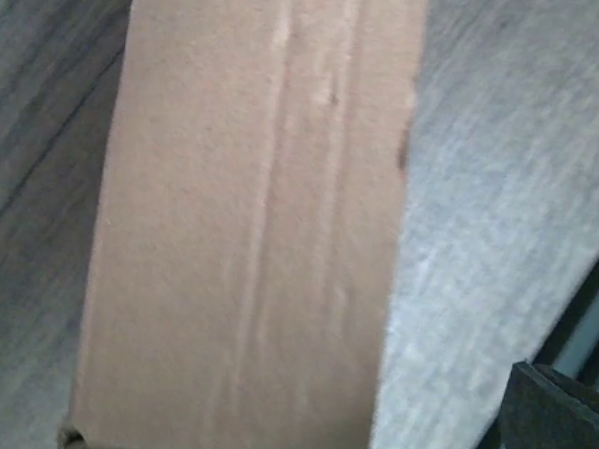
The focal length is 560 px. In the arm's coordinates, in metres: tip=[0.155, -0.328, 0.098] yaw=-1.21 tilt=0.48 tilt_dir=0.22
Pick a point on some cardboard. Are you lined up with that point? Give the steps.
Cardboard: at (253, 193)
Where the gripper would land: (248, 400)
Offset right in the picture ≈ 0.001 m
Offset up in the picture ≈ 0.035 m
Picture right, in the arm's axes = (cos(yaw), sin(yaw)) = (cos(-1.21), sin(-1.21)) = (0.353, -0.936)
Picture up, in the arm's axes = (-sin(yaw), cos(yaw)) = (0.936, 0.353)
Move = offset right × picture right + offset up × picture up = 0.001 × (0.353, -0.936) + 0.035 × (0.936, 0.353) = (0.033, 0.011) m
Goal = tip + move = (0.155, -0.328) + (0.033, 0.011) = (0.188, -0.317) m
Length of the move = √(0.033² + 0.011²) = 0.035 m
Lined up (within 0.02 m)? 0.035 ≥ 0.02, so no
